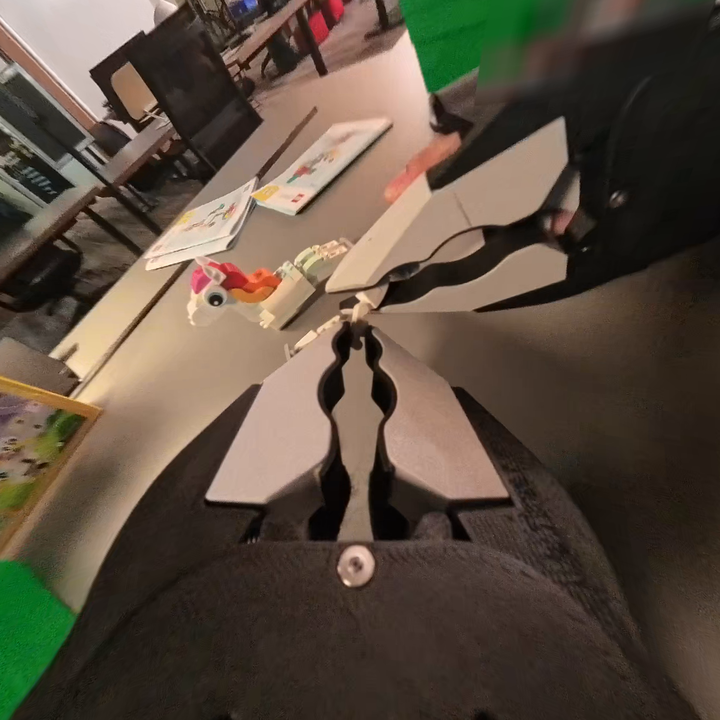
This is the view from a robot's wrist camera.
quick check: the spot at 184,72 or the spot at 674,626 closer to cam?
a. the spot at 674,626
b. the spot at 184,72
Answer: a.
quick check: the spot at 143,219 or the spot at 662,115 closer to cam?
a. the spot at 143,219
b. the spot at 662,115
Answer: b.
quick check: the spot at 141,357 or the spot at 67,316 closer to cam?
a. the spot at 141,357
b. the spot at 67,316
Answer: a.
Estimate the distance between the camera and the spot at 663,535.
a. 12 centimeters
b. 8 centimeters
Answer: a.
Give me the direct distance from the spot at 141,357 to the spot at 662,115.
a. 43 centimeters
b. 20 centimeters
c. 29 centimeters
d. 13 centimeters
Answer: a.
